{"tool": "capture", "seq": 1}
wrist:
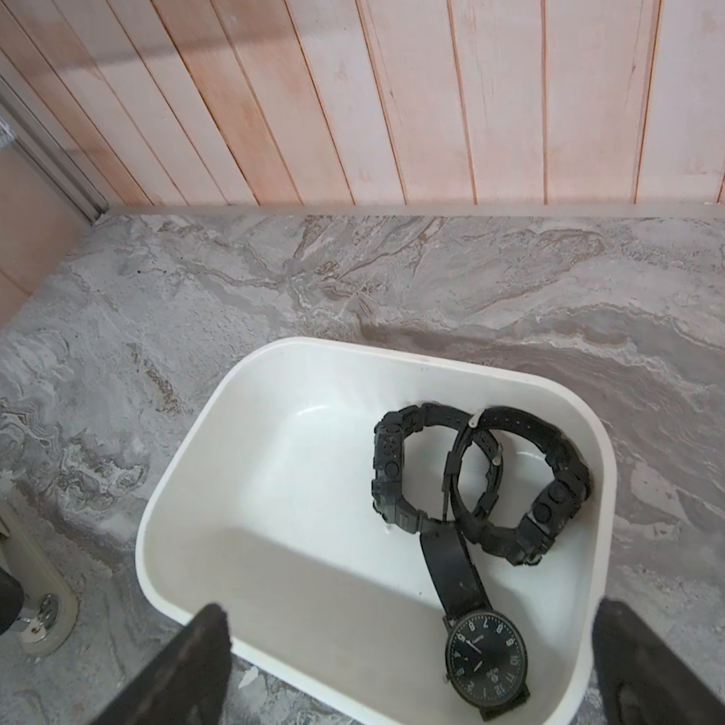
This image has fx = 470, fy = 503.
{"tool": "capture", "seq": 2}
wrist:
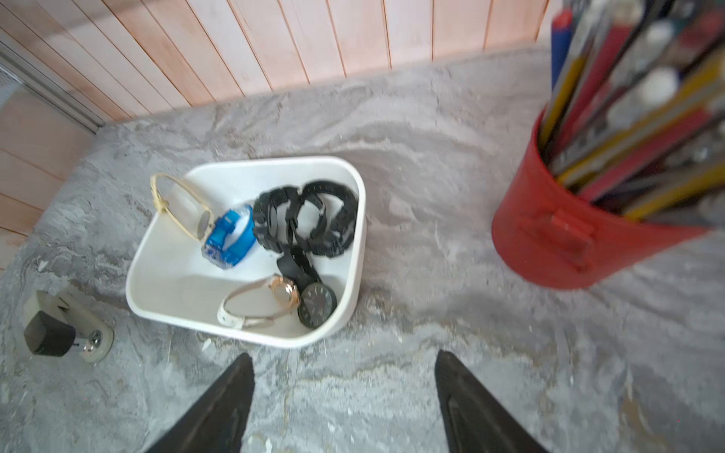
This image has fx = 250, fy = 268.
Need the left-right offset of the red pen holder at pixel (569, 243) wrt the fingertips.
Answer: For the red pen holder at pixel (569, 243): 5.1 in right.
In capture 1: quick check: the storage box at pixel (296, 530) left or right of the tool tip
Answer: Left for the storage box at pixel (296, 530).
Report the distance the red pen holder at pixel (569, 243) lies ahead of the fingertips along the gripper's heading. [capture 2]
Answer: Looks like 2.6 in.
